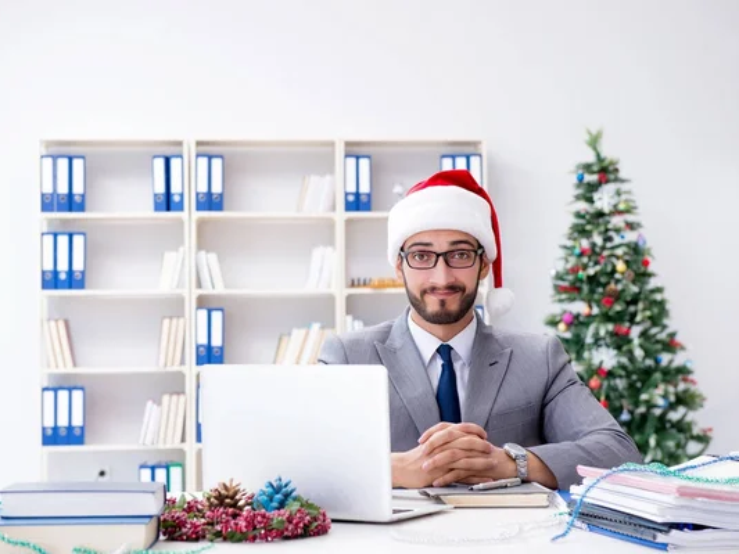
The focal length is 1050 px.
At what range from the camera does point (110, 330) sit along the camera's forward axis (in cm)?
540

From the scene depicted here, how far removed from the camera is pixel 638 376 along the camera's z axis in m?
5.01

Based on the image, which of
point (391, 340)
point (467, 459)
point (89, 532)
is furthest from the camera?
point (391, 340)

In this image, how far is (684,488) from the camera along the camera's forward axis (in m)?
1.58

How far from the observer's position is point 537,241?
5540mm

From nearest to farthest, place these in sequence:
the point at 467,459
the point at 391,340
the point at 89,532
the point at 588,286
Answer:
1. the point at 89,532
2. the point at 467,459
3. the point at 391,340
4. the point at 588,286

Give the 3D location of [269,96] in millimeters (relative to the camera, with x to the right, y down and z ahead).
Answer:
(-522, -947, 5468)

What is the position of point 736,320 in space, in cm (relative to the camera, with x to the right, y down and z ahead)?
(197, 23, 562)

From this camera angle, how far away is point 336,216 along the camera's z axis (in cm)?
519

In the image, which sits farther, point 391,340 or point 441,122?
point 441,122

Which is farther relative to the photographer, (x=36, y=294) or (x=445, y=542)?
(x=36, y=294)

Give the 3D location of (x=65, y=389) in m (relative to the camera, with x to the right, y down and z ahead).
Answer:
(-1.48, 0.55, 5.09)

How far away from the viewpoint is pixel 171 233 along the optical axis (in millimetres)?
5428

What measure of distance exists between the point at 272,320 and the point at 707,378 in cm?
234

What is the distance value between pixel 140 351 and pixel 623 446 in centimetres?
348

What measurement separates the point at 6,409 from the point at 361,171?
220 centimetres

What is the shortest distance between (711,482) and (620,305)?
134 inches

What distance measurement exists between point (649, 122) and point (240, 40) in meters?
2.22

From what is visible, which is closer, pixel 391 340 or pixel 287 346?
pixel 391 340

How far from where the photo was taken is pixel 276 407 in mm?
1750

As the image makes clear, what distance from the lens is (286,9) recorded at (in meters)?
5.49

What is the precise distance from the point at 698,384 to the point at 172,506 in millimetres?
4409

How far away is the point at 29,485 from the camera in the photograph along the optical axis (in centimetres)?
160
